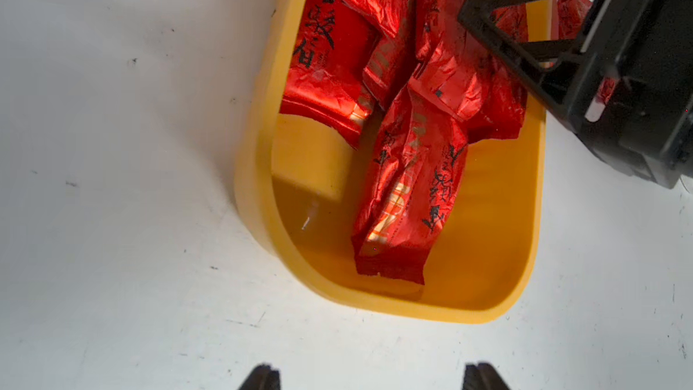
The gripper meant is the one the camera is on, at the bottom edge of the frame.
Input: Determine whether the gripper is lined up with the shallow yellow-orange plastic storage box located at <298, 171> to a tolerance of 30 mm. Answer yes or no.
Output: No
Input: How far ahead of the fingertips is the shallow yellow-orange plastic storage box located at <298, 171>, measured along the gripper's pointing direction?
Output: About 11.6 cm
